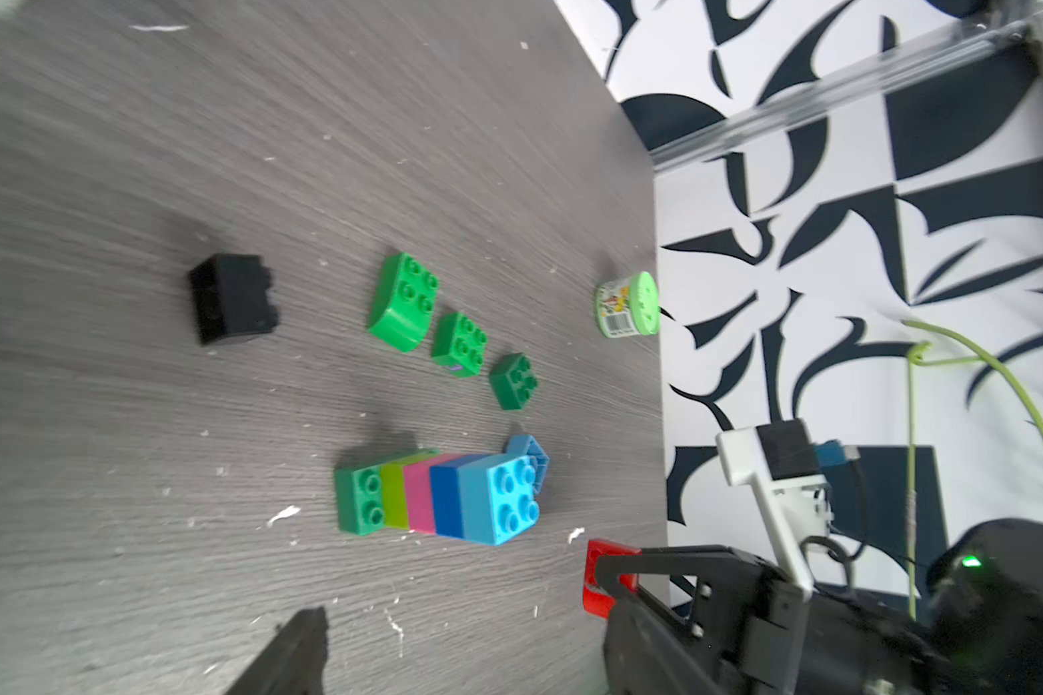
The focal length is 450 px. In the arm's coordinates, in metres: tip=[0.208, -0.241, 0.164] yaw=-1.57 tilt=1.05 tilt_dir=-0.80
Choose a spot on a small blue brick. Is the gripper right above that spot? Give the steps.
Small blue brick: at (443, 478)
Going straight down, the gripper lands at: (188, 555)
Offset right in the picture ≈ 0.082 m
Offset up in the picture ≈ 0.029 m
Picture right, in the arm's axes = (cos(yaw), sin(yaw)) = (cos(-1.57), sin(-1.57)) = (0.001, -1.000)
Picture up, in the arm's axes = (-sin(yaw), cos(yaw)) = (1.000, 0.001)
Move = offset right * picture right + offset up * picture up = 0.082 * (0.001, -1.000) + 0.029 * (1.000, 0.001) = (0.029, -0.082) m
Goal = tip + move = (0.208, -0.241) + (0.029, -0.082) = (0.237, -0.323) m
Length of the move = sqrt(0.029^2 + (-0.082)^2) = 0.087 m
Lined up (within 0.02 m)? 0.087 >= 0.02, so no
